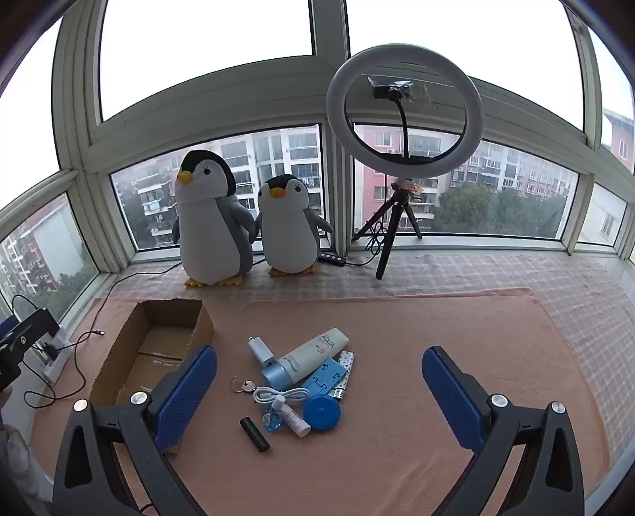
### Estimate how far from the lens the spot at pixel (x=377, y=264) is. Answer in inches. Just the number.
22.2

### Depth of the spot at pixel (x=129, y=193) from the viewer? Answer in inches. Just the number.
21.3

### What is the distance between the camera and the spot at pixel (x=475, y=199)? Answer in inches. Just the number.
21.9

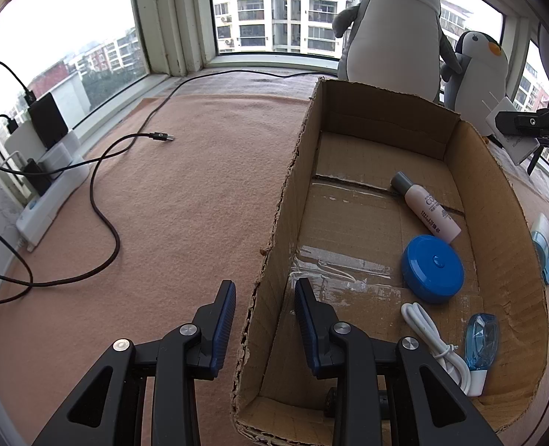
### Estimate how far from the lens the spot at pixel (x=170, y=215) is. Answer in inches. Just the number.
6.6

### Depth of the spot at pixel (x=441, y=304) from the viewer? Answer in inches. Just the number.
4.5

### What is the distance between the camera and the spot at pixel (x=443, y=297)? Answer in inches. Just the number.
4.2

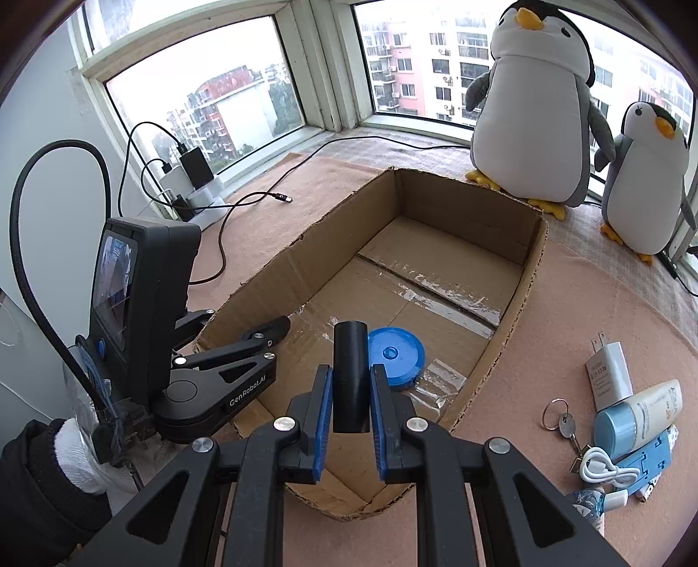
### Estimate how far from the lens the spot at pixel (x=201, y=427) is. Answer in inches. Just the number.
4.1

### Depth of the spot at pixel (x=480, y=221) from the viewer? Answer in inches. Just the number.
9.0

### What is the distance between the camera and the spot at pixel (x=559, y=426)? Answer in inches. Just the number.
5.5

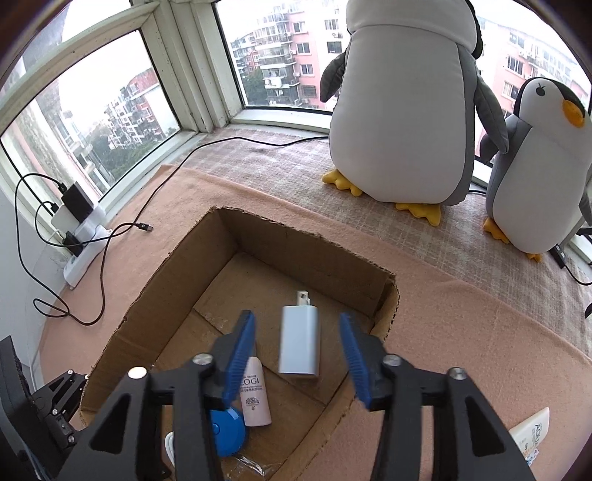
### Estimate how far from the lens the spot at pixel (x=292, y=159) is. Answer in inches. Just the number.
12.7

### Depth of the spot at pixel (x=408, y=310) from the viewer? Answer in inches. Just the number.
7.0

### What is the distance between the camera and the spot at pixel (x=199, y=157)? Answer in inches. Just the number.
15.1

